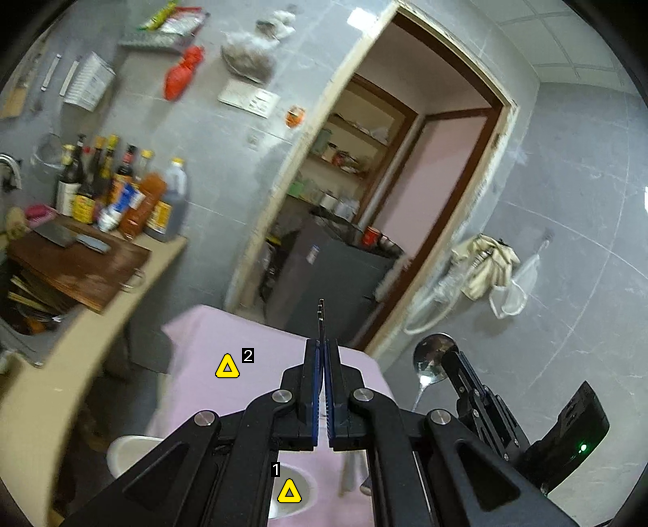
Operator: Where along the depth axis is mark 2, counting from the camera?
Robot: 16.7 in, roughly.
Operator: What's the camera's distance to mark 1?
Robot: Close to 7.7 in.
